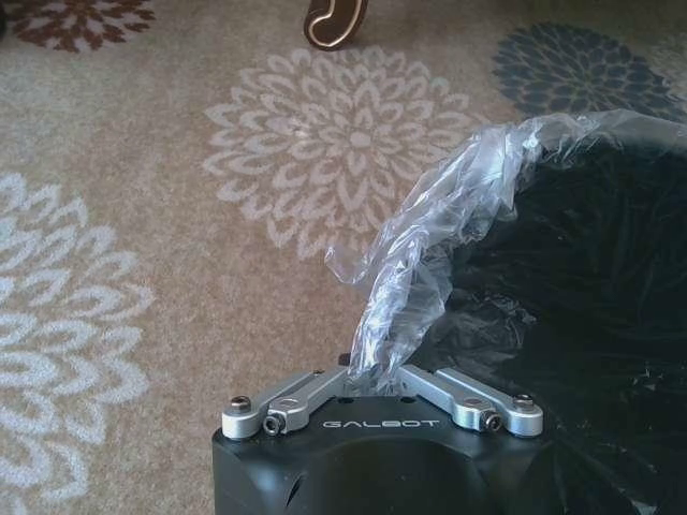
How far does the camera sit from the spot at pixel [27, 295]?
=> 45.9 cm.
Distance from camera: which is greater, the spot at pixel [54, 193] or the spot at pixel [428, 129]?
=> The spot at pixel [428, 129].
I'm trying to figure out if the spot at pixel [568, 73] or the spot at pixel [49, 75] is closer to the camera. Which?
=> The spot at pixel [49, 75].
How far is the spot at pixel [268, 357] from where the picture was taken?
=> 47.0 cm.
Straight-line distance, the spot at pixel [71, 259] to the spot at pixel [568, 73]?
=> 87.3 cm.
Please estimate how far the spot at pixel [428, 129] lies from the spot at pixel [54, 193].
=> 53.0 cm.
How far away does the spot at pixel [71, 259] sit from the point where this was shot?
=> 48.5 cm.
